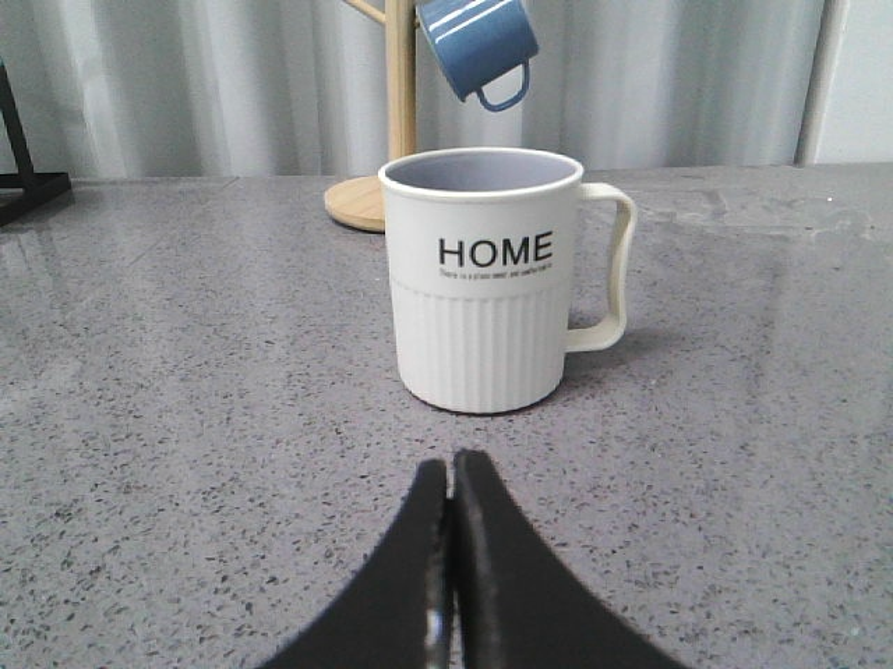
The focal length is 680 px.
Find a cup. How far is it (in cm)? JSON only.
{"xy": [479, 219], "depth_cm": 23.6}
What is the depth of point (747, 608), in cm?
19.0
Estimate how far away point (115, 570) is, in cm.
20.8
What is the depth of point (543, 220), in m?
0.243
